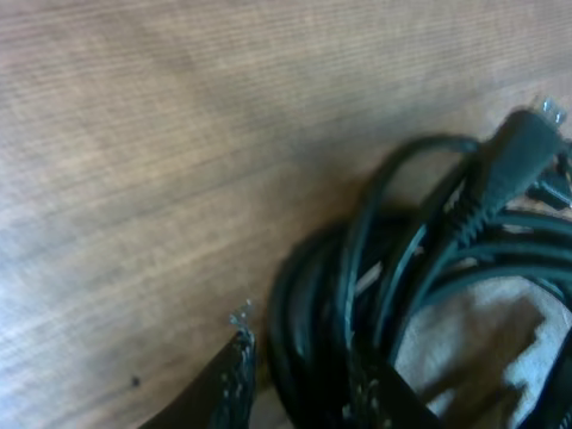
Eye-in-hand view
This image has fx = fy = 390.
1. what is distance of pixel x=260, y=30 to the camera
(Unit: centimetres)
About 11.7 centimetres
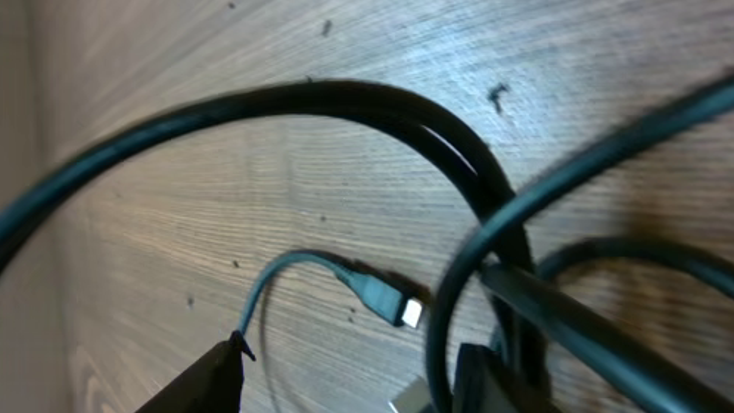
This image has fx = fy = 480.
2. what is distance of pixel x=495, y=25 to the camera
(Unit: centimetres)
About 14.3 centimetres
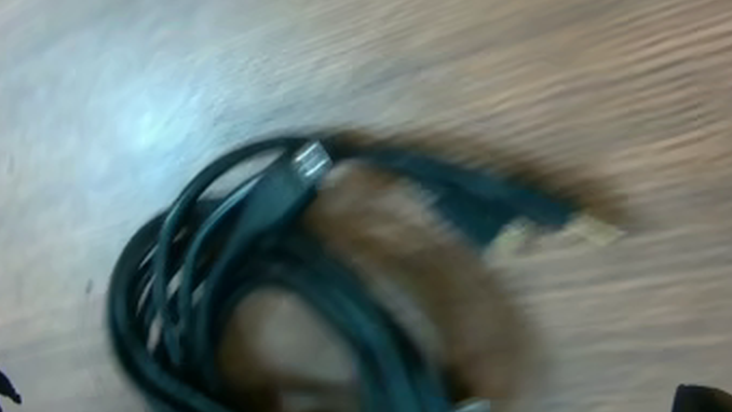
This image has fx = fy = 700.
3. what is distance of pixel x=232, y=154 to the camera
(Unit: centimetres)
About 23.6 centimetres
